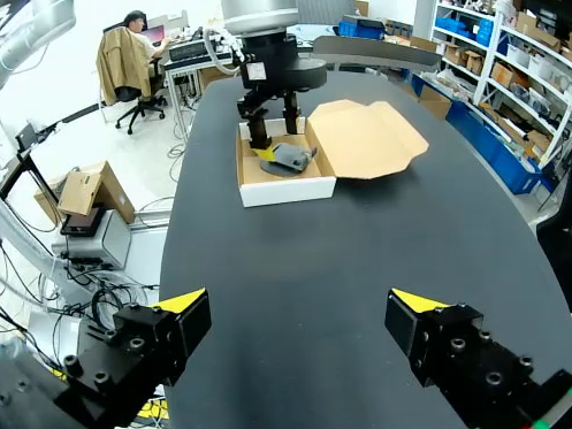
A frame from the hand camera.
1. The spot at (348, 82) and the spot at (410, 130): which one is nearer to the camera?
the spot at (410, 130)
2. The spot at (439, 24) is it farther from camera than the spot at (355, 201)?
yes
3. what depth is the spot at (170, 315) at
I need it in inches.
3.0 inches
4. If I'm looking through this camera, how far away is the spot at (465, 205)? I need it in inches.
14.4 inches
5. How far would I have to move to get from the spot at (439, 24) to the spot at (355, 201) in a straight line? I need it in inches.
145.4 inches
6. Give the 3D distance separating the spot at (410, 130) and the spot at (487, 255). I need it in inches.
10.3 inches
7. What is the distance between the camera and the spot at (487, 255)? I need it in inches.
11.5 inches
